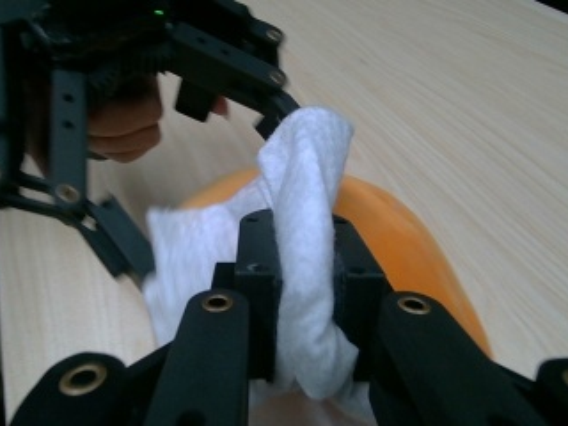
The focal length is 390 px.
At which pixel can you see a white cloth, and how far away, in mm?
(304, 240), 83 mm

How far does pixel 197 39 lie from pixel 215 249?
0.098 metres

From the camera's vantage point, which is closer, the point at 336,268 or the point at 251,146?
the point at 336,268

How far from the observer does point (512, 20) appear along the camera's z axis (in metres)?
0.443

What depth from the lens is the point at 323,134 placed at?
0.105 meters

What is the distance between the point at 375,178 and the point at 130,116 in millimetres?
176

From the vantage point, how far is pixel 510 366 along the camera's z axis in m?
0.202

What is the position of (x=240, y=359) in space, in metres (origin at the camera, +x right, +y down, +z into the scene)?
(-0.006, 0.021, 0.056)

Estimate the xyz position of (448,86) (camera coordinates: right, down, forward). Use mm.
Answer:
(147, -115, 360)

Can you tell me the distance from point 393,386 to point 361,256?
0.090 feet

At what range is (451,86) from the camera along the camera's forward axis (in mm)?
360

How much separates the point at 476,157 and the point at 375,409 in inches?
10.67

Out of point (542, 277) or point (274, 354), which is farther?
point (542, 277)

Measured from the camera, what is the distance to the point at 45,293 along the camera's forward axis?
0.708 feet

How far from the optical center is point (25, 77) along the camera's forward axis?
0.140m

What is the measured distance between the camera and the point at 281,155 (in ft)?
0.367

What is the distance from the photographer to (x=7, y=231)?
0.242 meters

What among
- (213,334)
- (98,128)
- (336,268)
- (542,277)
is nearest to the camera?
(213,334)
